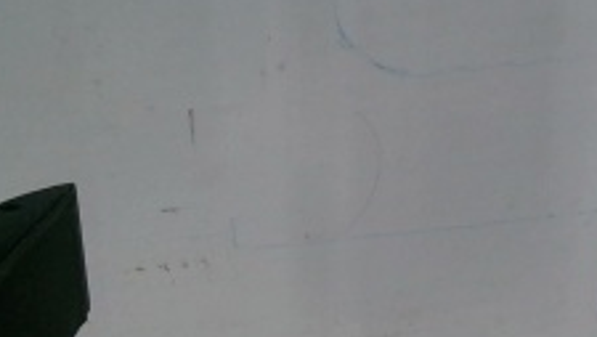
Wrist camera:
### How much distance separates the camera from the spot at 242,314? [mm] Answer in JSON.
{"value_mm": 270}

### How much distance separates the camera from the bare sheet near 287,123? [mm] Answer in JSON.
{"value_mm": 248}

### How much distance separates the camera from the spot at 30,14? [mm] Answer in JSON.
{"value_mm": 230}

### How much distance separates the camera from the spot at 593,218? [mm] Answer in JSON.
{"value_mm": 271}

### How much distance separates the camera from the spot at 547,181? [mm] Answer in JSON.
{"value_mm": 264}

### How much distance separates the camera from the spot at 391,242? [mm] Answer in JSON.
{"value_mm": 266}

